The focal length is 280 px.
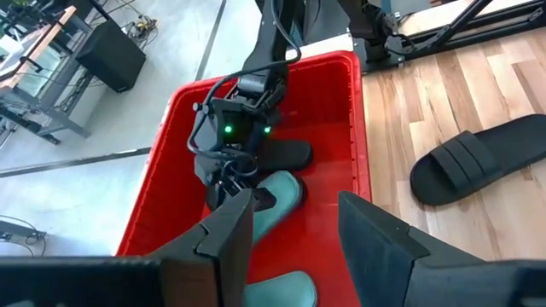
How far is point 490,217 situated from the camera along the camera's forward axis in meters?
0.48

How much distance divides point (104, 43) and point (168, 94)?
39.73 inches

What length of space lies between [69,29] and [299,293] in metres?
4.02

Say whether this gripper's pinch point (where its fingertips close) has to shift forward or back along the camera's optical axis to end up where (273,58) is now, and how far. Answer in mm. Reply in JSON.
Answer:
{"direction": "forward", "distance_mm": 331}

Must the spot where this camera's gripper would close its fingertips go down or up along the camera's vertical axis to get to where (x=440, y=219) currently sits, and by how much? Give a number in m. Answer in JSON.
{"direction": "down", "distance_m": 0.101}

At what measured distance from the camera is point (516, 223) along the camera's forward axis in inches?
18.22

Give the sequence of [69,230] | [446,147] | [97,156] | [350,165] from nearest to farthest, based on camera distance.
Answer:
[446,147] → [350,165] → [69,230] → [97,156]

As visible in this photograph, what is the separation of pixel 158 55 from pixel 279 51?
11.583ft

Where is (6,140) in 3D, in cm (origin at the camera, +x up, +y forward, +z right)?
(23.3, 405.3, -398.2)

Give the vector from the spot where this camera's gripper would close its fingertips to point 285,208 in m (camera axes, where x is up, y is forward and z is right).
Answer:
(-0.092, 0.479, 0.012)

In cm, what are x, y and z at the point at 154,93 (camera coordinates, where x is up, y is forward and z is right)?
(68.1, 299.1, -130.7)

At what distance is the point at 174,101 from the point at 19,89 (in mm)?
3091

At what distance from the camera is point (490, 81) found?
608 mm

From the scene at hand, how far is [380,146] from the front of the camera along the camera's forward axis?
639 mm

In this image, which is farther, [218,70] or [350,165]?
[218,70]

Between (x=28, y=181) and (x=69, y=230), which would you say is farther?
(x=28, y=181)

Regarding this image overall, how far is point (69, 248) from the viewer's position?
225.6cm

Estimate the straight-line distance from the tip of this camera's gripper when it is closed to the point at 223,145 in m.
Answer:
0.33

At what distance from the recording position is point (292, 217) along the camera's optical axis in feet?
2.04

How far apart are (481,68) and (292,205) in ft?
1.77

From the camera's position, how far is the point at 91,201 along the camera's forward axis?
246.4 cm

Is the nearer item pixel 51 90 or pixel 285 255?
pixel 285 255

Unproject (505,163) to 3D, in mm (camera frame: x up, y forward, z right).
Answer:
(-13, 483, 408)

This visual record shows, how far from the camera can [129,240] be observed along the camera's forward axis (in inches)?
19.43

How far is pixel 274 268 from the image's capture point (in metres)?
0.58

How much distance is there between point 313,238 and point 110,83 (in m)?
3.47

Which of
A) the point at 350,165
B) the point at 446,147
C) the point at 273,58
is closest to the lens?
the point at 273,58
